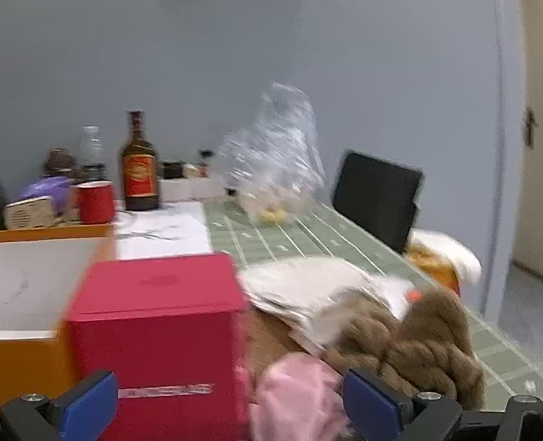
Tell me the distance from the viewpoint to the red box @ (163, 348).
Answer: 267 millimetres
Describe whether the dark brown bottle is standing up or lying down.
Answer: Standing upright
Give me the depth of the point at (105, 118).
Answer: 1169 millimetres
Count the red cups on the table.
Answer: One
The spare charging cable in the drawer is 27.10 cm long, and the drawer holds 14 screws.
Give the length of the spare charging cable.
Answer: 27.10 cm
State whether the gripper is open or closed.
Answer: The gripper is open.
